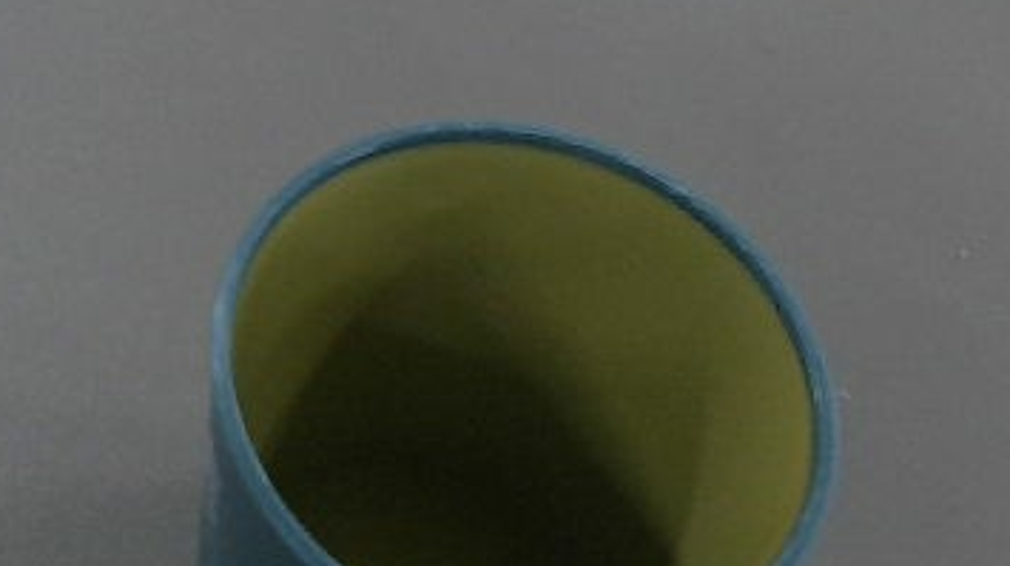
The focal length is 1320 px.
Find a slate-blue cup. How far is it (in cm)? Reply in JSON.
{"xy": [527, 402], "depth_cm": 23.4}
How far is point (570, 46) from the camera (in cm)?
36.0
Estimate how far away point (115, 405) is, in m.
0.27
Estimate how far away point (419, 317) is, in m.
0.23
